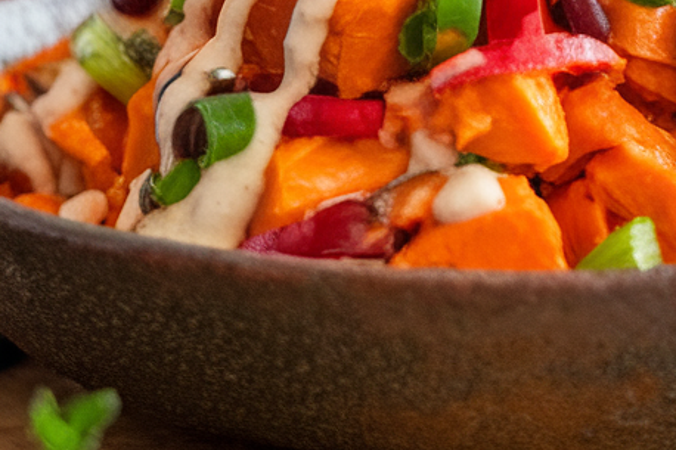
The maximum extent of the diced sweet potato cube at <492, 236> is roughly 0.028 m.
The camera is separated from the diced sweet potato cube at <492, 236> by 0.469 m.
